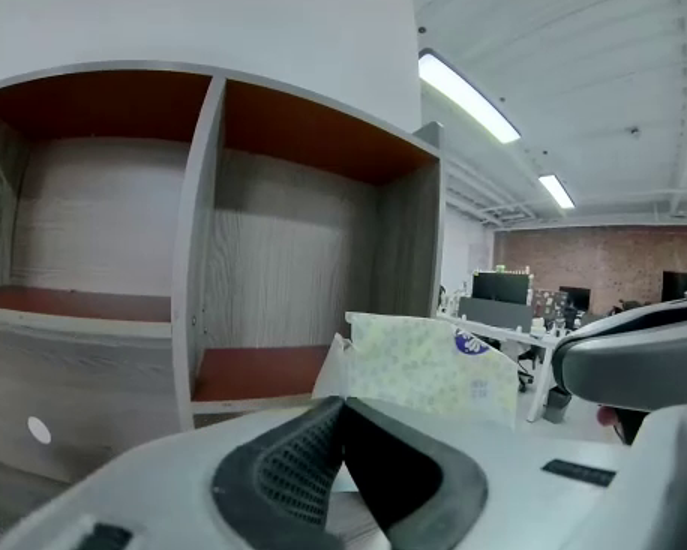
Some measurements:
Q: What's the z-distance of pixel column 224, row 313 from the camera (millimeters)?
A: 266 millimeters
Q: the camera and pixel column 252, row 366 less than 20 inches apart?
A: Yes
